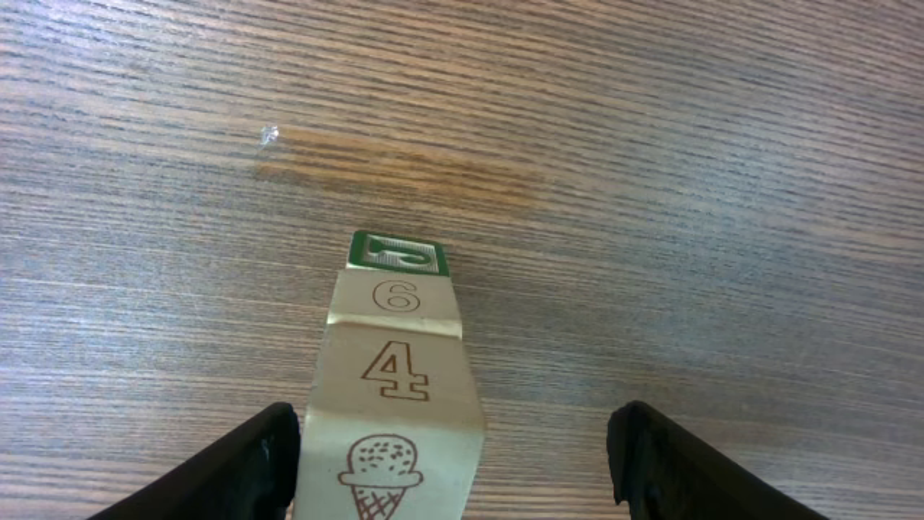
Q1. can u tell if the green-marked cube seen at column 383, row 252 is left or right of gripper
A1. left

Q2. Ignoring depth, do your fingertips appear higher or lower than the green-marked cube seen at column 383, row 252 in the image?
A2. lower

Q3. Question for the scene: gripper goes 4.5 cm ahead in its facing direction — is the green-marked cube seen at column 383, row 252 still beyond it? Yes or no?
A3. yes

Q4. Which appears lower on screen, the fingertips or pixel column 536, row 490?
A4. pixel column 536, row 490

